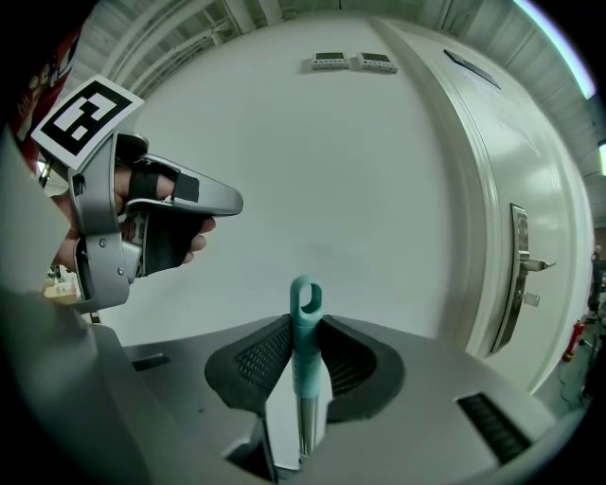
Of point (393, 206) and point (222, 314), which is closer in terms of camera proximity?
point (393, 206)

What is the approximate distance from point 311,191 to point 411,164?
0.165 meters

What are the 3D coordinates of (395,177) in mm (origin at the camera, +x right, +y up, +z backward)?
(133, 96, -180)

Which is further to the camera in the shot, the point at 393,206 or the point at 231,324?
the point at 231,324

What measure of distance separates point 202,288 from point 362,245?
0.290 meters

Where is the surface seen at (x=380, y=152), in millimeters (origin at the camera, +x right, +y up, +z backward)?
(116, 138, -184)

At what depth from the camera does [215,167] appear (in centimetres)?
23.5

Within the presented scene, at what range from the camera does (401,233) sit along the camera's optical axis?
17.8 cm

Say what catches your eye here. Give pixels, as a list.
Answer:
- metal shaft (307,425)

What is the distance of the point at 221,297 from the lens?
0.733ft

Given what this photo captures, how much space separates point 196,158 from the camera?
0.249 metres

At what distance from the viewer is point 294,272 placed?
7.92 inches

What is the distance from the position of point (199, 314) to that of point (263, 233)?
0.222 metres

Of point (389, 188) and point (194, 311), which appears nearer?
point (389, 188)

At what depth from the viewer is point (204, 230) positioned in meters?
0.129

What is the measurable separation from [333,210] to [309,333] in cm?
15.4

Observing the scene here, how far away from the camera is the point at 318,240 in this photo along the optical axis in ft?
0.647

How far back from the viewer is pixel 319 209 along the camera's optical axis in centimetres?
19.8
